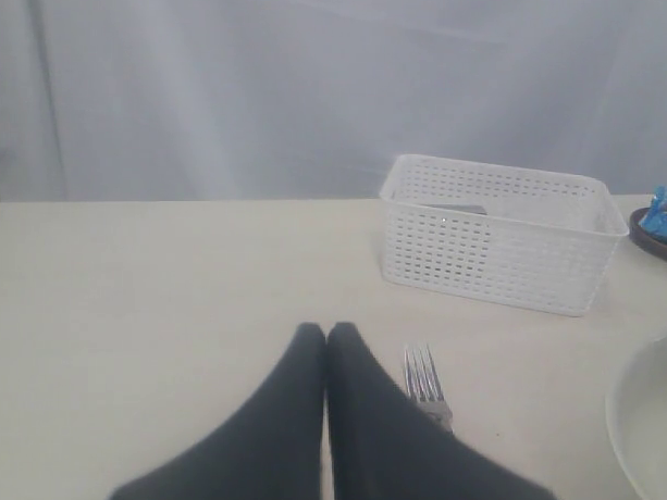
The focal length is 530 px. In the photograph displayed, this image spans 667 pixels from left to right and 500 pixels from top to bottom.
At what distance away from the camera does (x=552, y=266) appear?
0.49m

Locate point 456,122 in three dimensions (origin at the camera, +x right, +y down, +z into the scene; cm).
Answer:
(20.0, -20.8, 86.6)

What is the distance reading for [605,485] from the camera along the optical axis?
34.3 cm

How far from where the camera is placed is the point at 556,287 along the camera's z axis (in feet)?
1.63

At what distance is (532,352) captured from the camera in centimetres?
45.7

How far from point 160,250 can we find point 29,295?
12.8 cm

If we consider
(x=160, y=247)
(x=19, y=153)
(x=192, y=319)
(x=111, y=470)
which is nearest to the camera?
(x=111, y=470)

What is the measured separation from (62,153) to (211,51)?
27.3 centimetres

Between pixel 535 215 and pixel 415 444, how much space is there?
1.982ft

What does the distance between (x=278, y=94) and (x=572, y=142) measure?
49.7 centimetres

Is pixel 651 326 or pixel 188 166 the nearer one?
pixel 651 326

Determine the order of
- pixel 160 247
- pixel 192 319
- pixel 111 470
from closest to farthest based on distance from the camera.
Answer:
pixel 111 470, pixel 192 319, pixel 160 247

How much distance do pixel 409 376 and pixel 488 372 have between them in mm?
66

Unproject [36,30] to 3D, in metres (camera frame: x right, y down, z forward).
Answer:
(-0.397, -0.293, 0.710)

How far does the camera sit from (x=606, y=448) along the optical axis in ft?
1.21

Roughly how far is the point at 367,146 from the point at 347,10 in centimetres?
20.8

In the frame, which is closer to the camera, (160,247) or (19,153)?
(160,247)

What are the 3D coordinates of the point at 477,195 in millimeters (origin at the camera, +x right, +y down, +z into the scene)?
(169, -65, 631)

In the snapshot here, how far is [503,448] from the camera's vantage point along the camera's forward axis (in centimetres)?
36.7

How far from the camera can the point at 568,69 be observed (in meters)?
0.84

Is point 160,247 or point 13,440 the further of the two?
point 160,247

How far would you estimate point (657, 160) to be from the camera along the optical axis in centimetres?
91.3

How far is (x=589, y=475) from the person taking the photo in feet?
1.15
